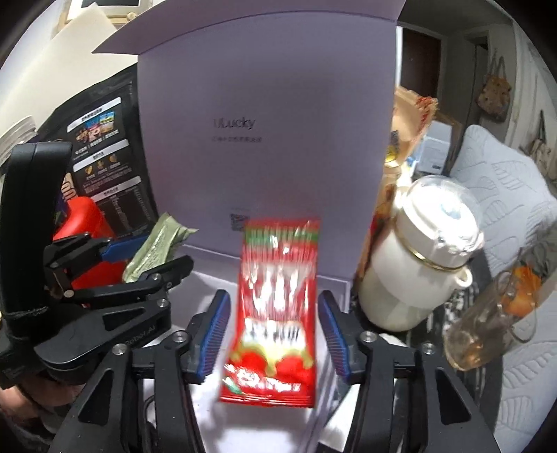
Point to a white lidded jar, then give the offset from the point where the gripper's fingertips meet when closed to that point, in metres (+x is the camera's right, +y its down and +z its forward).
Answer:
(425, 258), offset (0.111, -0.021, 0.000)

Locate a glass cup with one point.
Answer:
(487,324)

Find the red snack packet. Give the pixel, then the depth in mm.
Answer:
[275,307], 108 mm

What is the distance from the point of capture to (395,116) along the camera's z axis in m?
0.112

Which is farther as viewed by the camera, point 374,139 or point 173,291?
point 173,291

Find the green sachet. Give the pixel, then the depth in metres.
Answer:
[157, 247], 0.163 metres

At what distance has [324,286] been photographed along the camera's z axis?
0.206 m

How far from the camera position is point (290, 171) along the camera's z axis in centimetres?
15.0

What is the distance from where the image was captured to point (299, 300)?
0.360ft

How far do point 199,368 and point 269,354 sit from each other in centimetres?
4.0

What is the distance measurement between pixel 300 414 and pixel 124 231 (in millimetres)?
295

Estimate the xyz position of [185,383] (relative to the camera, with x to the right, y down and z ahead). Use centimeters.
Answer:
(-3.0, 4.9, 5.5)

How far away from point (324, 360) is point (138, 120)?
1.053ft

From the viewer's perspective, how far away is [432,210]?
124 mm

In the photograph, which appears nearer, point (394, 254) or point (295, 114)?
point (295, 114)

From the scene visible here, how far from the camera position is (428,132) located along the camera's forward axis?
39.0 centimetres

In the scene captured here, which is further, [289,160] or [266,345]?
[289,160]

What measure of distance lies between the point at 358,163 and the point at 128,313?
0.165 meters

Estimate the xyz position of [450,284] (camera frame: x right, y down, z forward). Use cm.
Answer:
(14.3, 3.8, 12.7)

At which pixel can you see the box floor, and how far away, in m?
(209, 401), 0.161 m

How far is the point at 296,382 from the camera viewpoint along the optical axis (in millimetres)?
83

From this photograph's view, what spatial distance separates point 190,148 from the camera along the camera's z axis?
162 millimetres
